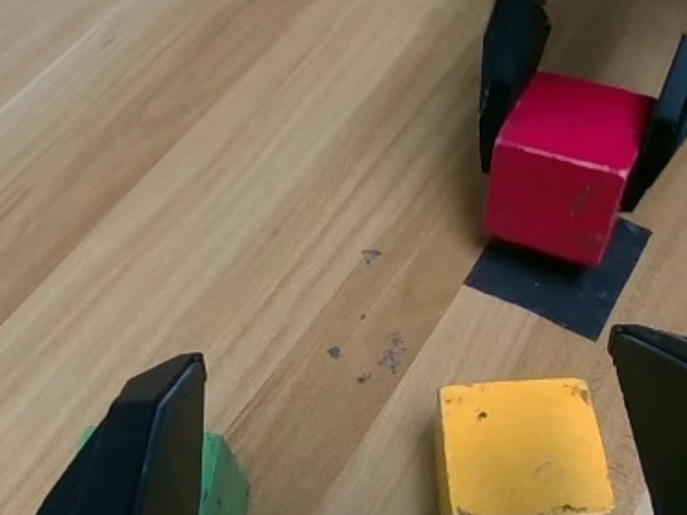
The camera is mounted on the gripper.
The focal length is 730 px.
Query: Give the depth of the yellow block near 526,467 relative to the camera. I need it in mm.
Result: around 184 millimetres
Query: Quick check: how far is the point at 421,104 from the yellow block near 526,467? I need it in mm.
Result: around 178 millimetres
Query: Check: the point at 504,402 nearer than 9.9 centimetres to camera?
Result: no
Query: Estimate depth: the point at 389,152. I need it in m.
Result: around 0.302 metres
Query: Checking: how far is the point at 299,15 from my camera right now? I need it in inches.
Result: around 14.0 inches
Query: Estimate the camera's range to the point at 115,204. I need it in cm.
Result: around 29.1 centimetres
